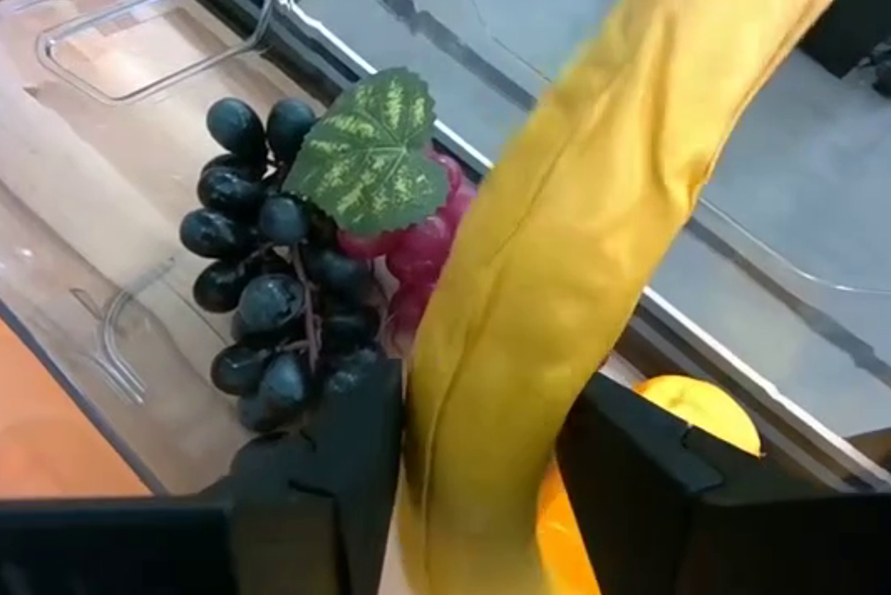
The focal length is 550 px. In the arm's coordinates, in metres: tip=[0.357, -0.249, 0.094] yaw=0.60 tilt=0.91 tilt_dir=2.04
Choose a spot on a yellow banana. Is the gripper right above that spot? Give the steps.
Yellow banana: pixel (573, 232)
Going straight down, the gripper lands at: (487, 385)
Offset right in the picture: about 0.002 m
Offset up in the picture: about 0.007 m
Picture right, in the arm's axes = (cos(yaw), sin(yaw)) = (cos(0.60), sin(0.60)) = (0.825, 0.565)
Picture up, in the arm's axes = (-sin(yaw), cos(yaw)) = (-0.565, 0.825)
Move = offset right * picture right + offset up * picture up = 0.002 * (0.825, 0.565) + 0.007 * (-0.565, 0.825) = (-0.002, 0.007) m
Goal = tip + move = (0.357, -0.249) + (-0.002, 0.007) = (0.355, -0.242) m
Distance to move = sqrt((-0.002)^2 + 0.007^2) = 0.007 m
Lined up (within 0.02 m)? 0.007 < 0.02, so yes
